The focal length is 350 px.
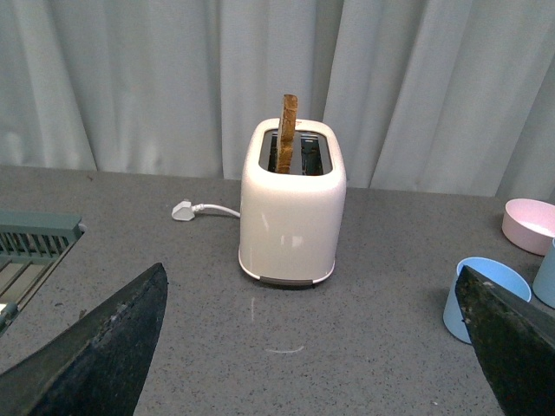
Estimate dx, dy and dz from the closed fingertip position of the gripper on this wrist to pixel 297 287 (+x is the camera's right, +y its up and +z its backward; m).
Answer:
(0.018, -0.083, -0.374)

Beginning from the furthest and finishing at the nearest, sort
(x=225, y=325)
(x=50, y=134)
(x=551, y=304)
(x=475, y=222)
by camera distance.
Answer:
(x=50, y=134) → (x=475, y=222) → (x=551, y=304) → (x=225, y=325)

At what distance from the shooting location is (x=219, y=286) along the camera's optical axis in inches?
18.47

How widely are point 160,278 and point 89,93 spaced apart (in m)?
0.687

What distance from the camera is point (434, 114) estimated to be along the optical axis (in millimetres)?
614

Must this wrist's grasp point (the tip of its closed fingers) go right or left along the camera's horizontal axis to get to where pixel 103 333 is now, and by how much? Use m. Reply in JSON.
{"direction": "left", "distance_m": 0.046}

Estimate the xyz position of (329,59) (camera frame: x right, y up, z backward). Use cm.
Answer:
(9.2, 26.7, -59.8)

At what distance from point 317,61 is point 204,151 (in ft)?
0.908

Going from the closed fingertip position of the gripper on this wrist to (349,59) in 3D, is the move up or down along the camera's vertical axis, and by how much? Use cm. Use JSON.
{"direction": "up", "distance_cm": 27.4}

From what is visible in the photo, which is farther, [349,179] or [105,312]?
[349,179]

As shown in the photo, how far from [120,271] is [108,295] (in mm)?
46

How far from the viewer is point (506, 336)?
79 millimetres

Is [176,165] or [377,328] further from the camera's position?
[176,165]

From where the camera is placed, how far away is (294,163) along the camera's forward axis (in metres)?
0.428

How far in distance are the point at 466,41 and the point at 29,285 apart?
0.791 m

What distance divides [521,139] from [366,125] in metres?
0.307

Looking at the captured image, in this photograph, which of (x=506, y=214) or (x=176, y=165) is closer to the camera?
(x=506, y=214)

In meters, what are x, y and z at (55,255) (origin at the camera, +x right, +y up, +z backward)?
(-0.385, -0.073, -0.597)

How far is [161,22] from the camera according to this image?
566 mm

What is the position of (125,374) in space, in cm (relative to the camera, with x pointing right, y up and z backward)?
(-3.4, -3.7, -7.8)

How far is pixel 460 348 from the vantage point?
16.02 inches

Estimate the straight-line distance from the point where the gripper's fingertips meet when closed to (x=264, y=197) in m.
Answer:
0.295

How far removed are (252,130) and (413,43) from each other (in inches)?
12.28

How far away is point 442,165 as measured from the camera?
686 mm

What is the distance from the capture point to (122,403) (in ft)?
0.256

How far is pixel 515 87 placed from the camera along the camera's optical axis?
589mm

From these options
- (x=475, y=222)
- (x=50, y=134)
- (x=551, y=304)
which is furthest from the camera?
(x=50, y=134)
